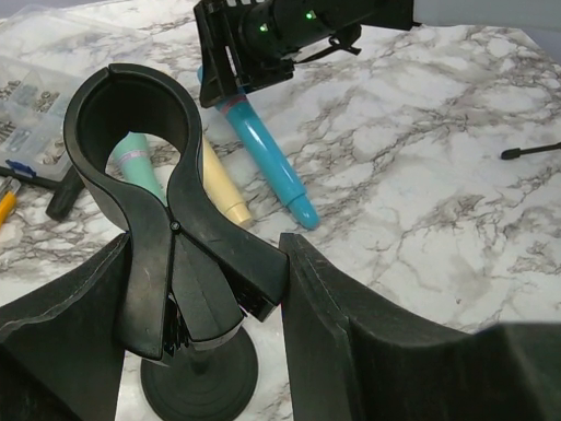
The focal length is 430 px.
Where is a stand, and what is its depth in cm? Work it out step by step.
Location: (198, 394)
Endpoints: (150, 404), (257, 369)
Span in the image = √((257 - 150)² + (404 - 369)²) = 113 px
Physical span ≈ 10.2 cm
Distance from the camera = focal length · physical span / span in the image = 430 · 10.2 / 113 = 38.8 cm
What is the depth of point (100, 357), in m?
0.10
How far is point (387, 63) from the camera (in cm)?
65.3
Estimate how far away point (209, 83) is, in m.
0.49
